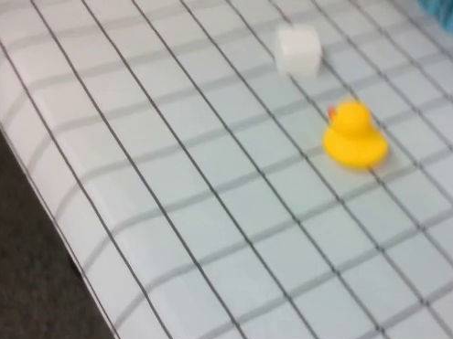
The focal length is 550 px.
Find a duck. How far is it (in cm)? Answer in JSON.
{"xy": [354, 137], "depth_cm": 40.9}
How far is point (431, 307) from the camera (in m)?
0.367
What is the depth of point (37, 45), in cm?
43.9
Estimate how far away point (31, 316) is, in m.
1.155
